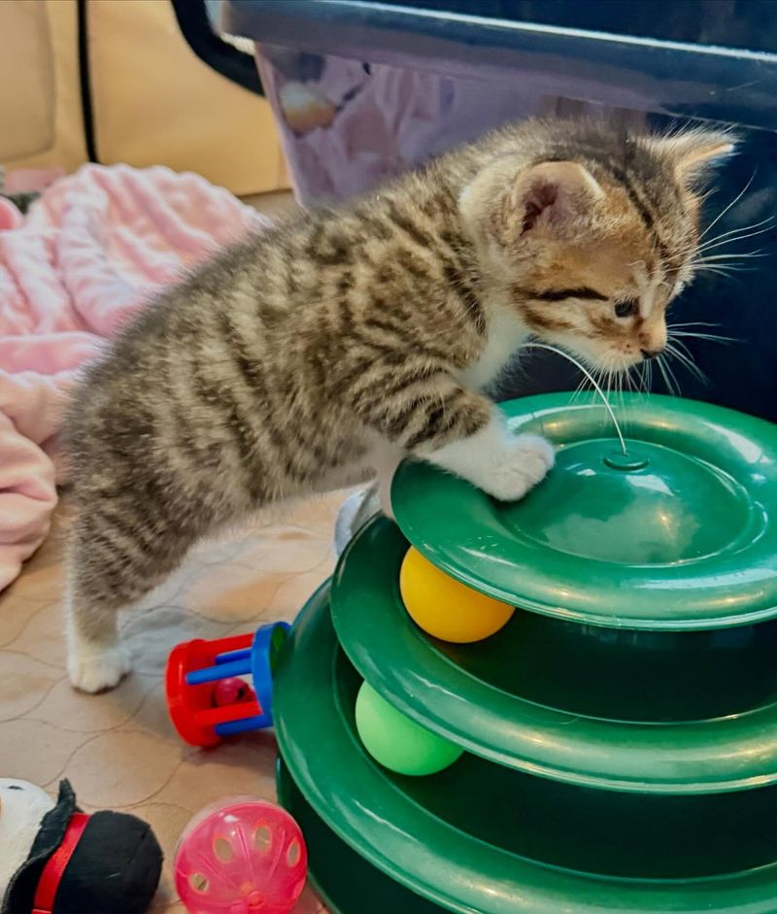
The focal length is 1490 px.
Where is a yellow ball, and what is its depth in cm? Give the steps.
Location: (448, 603)
Edge pixels: (399, 574), (495, 631)
Size in pixels = sqrt((495 - 399)^2 + (631 - 574)^2) = 112 px
Real size: about 3.7 cm
Distance = focal length * real size / size in pixels = 1490 * 3.7 / 112 = 49.2 cm
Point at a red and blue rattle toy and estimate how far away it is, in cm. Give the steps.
Location: (223, 685)
Edge pixels: (175, 727), (289, 626)
Size in pixels = sqrt((289 - 175)^2 + (727 - 626)^2) = 152 px
Real size: about 5.6 cm
Distance = focal length * real size / size in pixels = 1490 * 5.6 / 152 = 54.9 cm
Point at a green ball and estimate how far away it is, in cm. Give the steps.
Location: (400, 738)
Edge pixels: (356, 708), (446, 767)
Size in pixels = sqrt((446 - 356)^2 + (767 - 708)^2) = 108 px
Real size: about 3.5 cm
Distance = focal length * real size / size in pixels = 1490 * 3.5 / 108 = 48.3 cm
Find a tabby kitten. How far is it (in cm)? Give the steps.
Location: (372, 349)
Edge pixels: (76, 519), (726, 140)
Size in pixels = sqrt((726 - 76)^2 + (519 - 140)^2) = 752 px
Real size: about 27.1 cm
Distance = focal length * real size / size in pixels = 1490 * 27.1 / 752 = 53.7 cm
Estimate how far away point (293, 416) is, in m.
0.540
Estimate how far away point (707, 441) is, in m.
0.536
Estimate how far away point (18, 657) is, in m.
0.611
